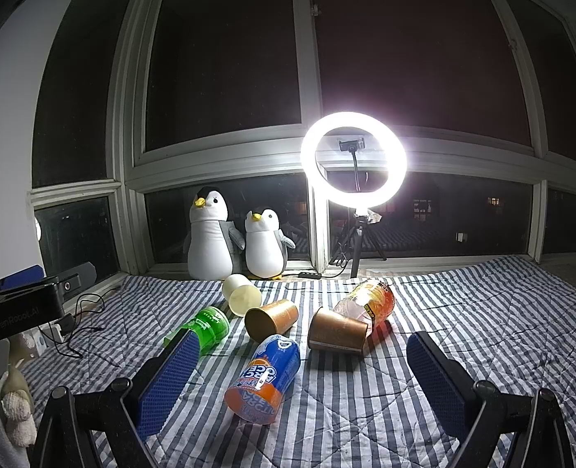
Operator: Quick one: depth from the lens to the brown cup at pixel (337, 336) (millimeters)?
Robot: 363 mm
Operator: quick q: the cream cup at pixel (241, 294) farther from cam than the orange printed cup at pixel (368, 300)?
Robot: yep
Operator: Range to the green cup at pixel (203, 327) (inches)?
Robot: 15.6 in
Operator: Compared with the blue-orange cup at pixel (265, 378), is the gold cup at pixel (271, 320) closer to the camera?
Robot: nope
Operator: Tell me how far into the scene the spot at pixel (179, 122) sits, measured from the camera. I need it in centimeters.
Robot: 79.0 cm
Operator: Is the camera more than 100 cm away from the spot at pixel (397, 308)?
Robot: nope
